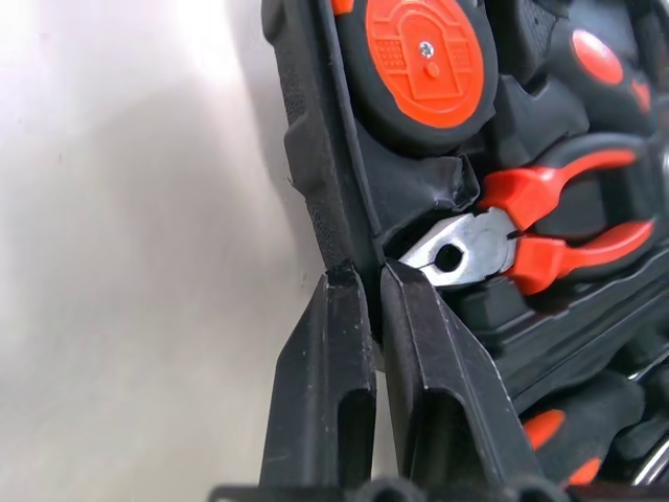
What's the distance to the point at x=531, y=404 from the camera position?
Around 12.1 cm
What distance separates the point at x=262, y=116 from the point at x=140, y=319?
Around 6.2 cm
What is the direct line distance between the point at x=368, y=299 and the point at x=450, y=90?
Around 5.8 cm
Checking: how far is the point at x=405, y=179 from my camera right now?
Around 10.7 cm
